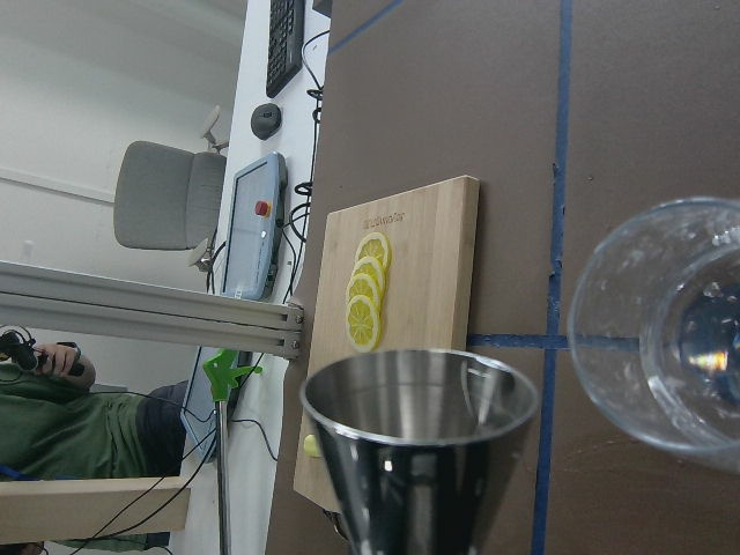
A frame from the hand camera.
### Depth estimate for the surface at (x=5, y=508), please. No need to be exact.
102 centimetres

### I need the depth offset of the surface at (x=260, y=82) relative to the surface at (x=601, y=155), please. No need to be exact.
87 centimetres

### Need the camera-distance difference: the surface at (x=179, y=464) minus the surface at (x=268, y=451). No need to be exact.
45 centimetres

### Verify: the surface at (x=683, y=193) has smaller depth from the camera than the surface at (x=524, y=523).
yes

